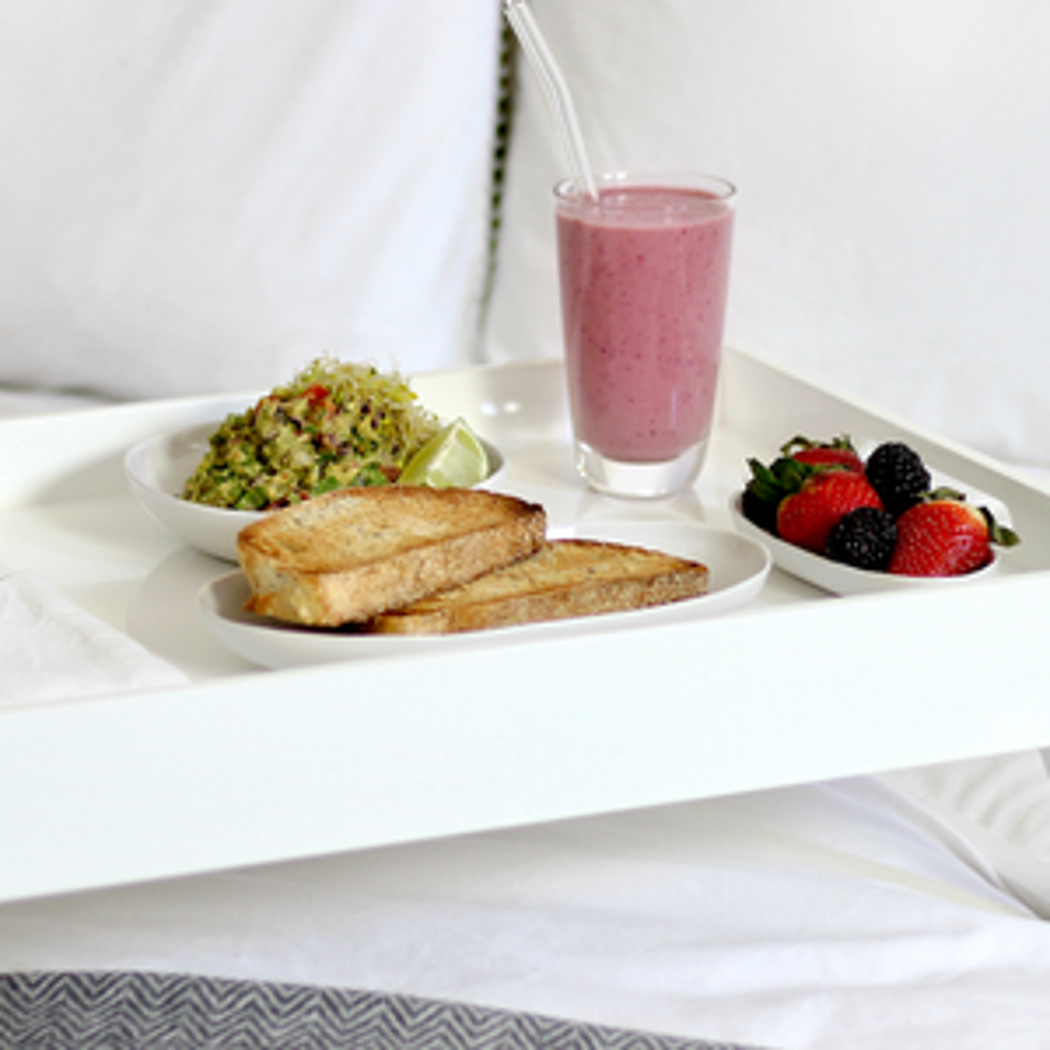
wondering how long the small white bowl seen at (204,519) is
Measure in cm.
About 15.5 cm.
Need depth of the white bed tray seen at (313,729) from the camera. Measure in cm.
About 107.0 cm.
